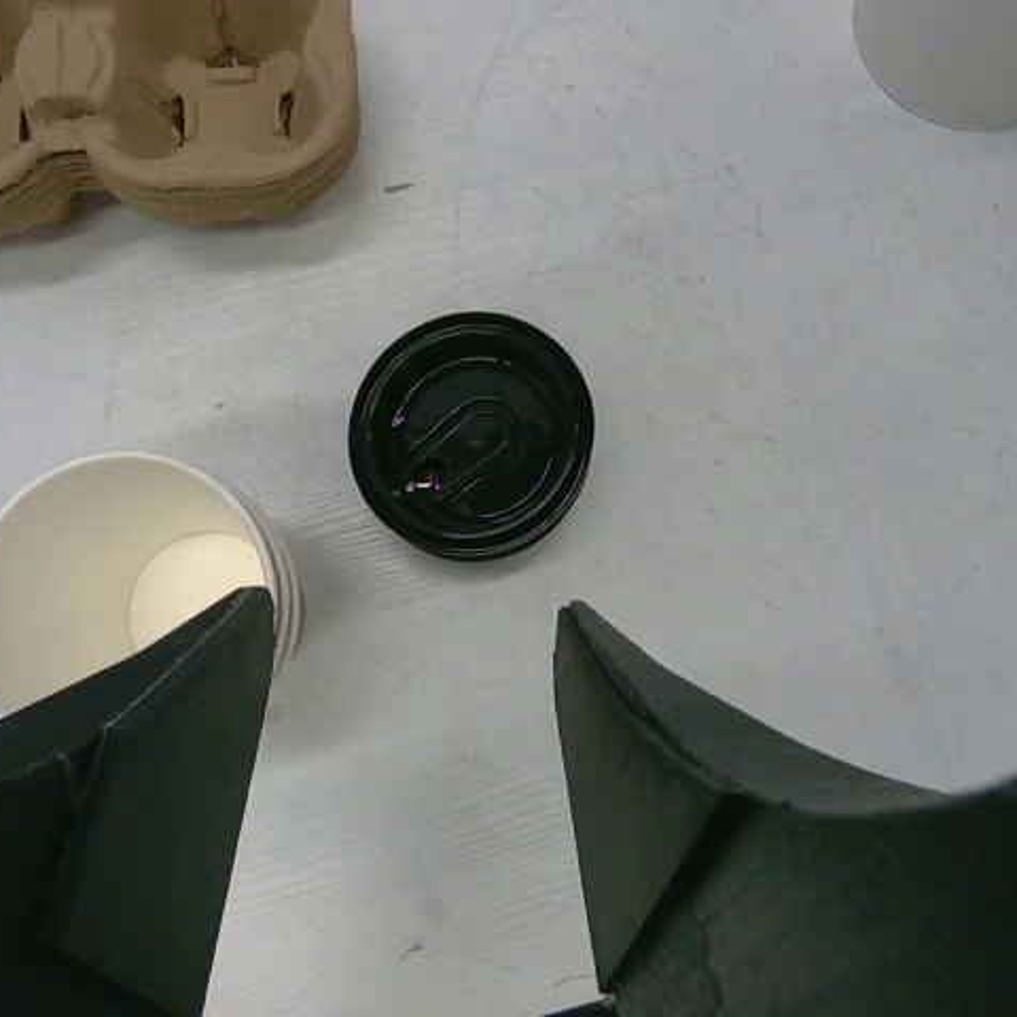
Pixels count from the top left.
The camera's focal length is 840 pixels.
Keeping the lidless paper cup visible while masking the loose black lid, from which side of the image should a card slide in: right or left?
right
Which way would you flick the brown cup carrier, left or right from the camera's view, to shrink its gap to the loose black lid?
right
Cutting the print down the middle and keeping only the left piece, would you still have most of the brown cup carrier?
yes
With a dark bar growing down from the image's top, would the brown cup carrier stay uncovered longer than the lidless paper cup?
no
